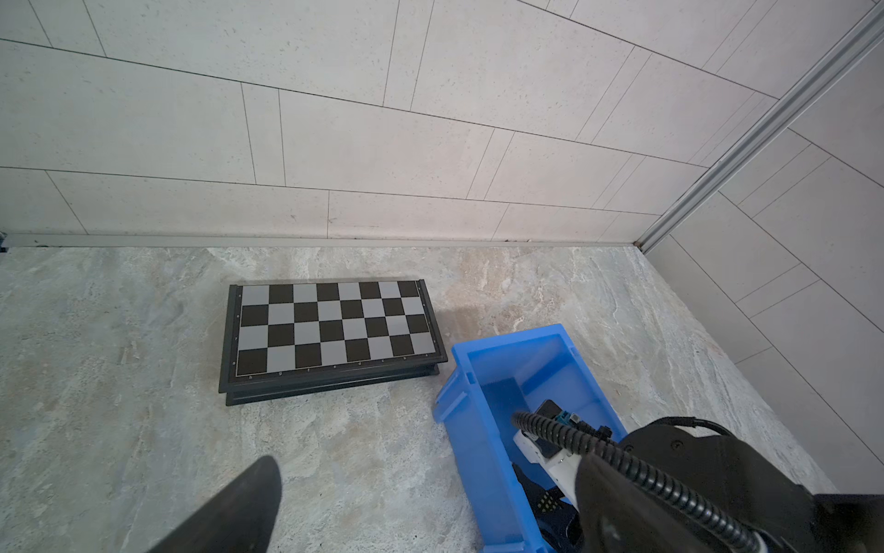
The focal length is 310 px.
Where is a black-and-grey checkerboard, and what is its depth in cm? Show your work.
Pixel: (308, 327)
Endpoints: (238, 331), (426, 311)
Apparent span = sqrt((426 - 238)^2 + (331 - 311)^2) = 189 px
True span: about 21.7 cm
Depth = focal length * true span / apparent span = 310 * 21.7 / 189 = 35.6 cm
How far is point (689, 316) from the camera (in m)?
0.646
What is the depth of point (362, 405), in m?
0.360
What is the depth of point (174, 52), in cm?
30.0
